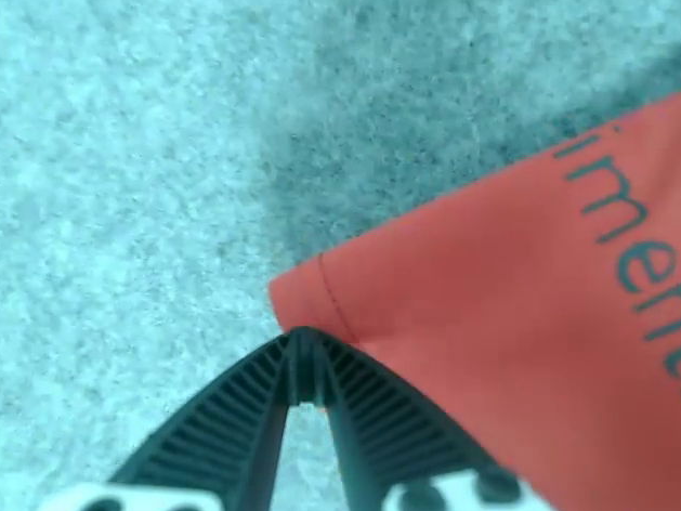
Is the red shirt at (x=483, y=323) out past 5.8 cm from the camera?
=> Yes
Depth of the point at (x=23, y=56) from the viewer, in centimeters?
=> 15.6 cm
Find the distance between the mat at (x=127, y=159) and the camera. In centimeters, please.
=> 15.5 cm
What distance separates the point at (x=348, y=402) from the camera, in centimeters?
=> 10.1 cm
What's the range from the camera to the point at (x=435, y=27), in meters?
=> 0.135 m
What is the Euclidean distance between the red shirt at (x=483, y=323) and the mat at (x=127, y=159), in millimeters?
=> 118 mm
